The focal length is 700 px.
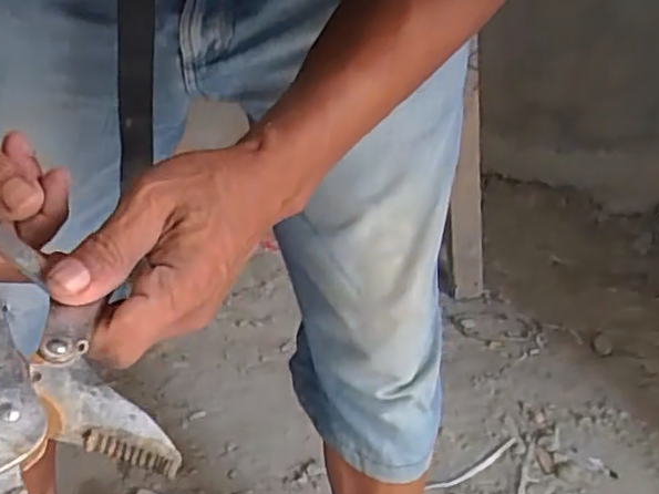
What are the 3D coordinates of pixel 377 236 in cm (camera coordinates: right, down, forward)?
(3.4, -0.8, 53.5)

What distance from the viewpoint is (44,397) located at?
0.240 metres

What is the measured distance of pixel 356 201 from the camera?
53.1cm

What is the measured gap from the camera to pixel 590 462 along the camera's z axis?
1146 mm

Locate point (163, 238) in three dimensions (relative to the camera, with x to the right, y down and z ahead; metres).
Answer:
(-0.071, -0.004, 0.295)

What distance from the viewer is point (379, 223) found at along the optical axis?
1.754ft

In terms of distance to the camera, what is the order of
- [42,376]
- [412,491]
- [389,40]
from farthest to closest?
[412,491], [389,40], [42,376]

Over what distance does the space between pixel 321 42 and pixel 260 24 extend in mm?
134

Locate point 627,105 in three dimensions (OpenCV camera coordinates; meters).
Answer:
(0.593, -0.283, 1.507)

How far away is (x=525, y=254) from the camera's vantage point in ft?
5.499

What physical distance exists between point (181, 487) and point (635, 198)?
1106mm

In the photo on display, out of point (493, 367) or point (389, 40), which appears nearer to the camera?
point (389, 40)

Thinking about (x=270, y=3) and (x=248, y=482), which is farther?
(x=248, y=482)

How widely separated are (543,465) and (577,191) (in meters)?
0.698

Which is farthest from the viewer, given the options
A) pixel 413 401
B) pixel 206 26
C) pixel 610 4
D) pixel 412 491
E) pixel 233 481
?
pixel 610 4

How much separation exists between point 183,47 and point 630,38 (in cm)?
124.0

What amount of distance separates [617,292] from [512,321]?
28.3 cm

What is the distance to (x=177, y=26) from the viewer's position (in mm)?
512

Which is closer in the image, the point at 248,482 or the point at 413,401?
the point at 413,401

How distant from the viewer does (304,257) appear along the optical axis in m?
0.546

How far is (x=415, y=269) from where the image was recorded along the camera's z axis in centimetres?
54.5

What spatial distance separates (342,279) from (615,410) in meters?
0.889

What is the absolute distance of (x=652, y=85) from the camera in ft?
4.828
